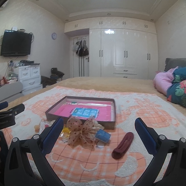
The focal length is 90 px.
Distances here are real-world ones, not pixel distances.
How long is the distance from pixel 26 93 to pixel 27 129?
1.378 m

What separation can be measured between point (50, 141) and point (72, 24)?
143.45 inches

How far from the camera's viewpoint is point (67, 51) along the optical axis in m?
3.189

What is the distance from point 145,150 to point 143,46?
3048 millimetres

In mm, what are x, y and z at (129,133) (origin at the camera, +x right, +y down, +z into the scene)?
(117, 133, 249)

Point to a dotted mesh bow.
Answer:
(81, 132)

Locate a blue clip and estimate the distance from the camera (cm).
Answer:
(102,136), 23.3 cm

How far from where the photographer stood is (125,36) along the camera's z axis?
7.501 ft

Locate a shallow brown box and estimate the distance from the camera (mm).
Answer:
[107,124], 299 mm

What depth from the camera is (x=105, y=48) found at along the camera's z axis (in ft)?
8.411

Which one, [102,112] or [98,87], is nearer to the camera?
[102,112]

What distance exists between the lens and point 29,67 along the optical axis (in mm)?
1284

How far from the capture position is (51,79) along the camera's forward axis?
1.829m

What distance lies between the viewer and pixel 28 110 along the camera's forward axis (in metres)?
0.411

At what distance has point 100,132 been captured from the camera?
248mm

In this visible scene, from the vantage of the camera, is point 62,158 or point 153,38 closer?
point 62,158

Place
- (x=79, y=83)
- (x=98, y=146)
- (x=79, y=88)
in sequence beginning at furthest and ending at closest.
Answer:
(x=79, y=83) → (x=79, y=88) → (x=98, y=146)

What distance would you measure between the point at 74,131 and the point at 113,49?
9.256ft

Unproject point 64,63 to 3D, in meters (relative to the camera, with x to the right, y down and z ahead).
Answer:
(-1.096, -1.139, 3.105)

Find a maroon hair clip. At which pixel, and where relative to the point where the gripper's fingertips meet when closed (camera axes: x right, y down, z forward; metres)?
(123, 145), offset (0.077, 0.114, 0.084)

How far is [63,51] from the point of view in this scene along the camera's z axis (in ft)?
9.440
